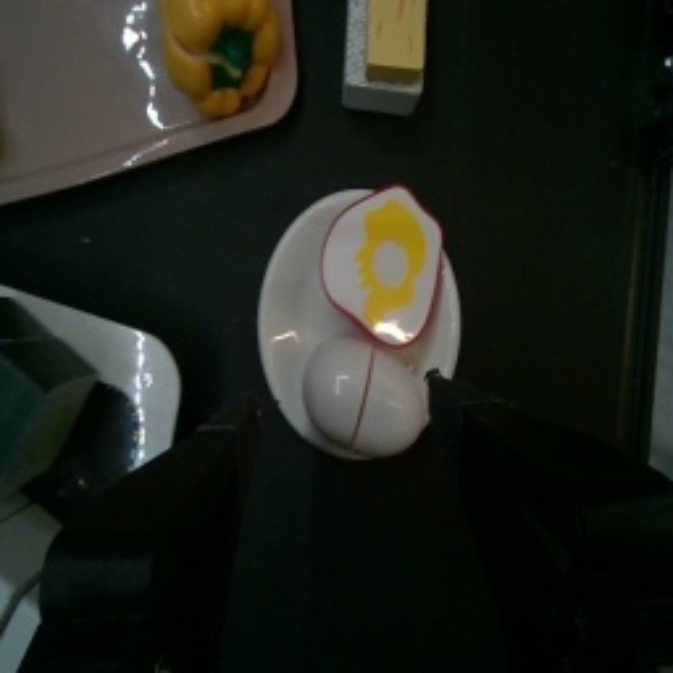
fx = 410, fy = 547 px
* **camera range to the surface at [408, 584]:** 20.8 cm
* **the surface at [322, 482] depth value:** 20.4 cm
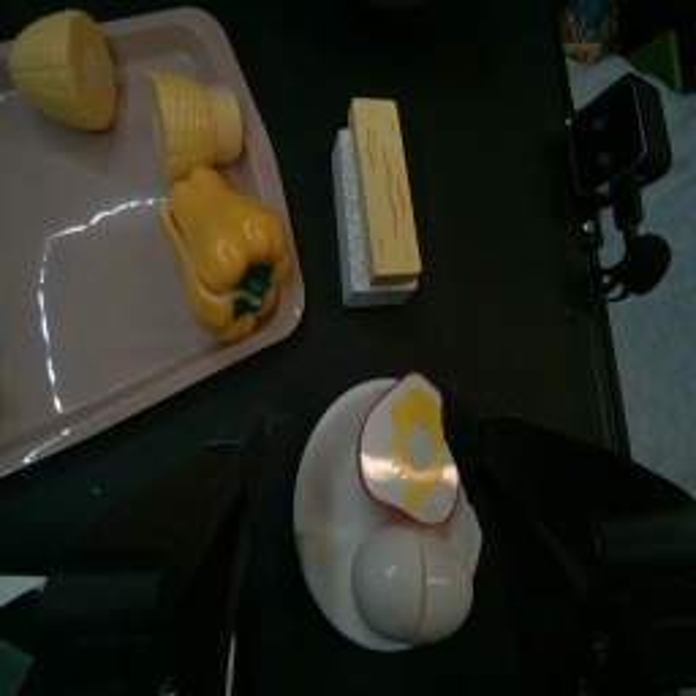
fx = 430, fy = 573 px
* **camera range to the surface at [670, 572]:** 7.2 cm
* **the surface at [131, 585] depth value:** 6.9 cm
